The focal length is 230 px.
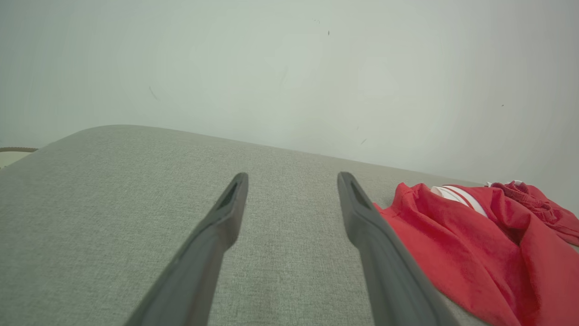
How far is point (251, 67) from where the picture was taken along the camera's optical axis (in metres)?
0.523

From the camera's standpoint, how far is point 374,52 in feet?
1.739

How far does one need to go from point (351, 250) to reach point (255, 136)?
0.425 metres

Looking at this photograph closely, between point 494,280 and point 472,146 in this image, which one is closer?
point 494,280

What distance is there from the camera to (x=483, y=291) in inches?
8.22

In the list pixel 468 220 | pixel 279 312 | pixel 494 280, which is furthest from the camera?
pixel 468 220

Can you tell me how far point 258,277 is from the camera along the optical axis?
7.55 inches

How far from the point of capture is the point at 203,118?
56.6cm

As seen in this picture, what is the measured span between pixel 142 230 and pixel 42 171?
0.578 feet

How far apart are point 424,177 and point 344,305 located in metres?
0.395

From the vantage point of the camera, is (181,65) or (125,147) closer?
(125,147)

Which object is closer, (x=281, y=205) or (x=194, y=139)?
(x=281, y=205)

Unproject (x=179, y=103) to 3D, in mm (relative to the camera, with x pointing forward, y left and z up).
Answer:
(545, 272, 147)

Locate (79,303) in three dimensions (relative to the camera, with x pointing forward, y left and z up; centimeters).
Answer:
(14.9, 14.6, -9.8)

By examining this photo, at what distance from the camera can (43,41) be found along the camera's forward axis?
46.0 cm

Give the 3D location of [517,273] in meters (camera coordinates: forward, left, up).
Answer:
(0.223, -0.236, -0.115)

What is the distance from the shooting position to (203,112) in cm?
55.9

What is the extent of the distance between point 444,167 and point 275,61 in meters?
0.595

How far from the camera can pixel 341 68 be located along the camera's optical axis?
53.9 centimetres

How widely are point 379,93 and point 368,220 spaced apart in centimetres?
57.2

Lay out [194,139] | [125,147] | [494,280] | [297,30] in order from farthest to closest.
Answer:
[297,30], [194,139], [125,147], [494,280]

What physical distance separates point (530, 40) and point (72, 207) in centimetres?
97.3

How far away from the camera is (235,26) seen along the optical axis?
48.5 cm
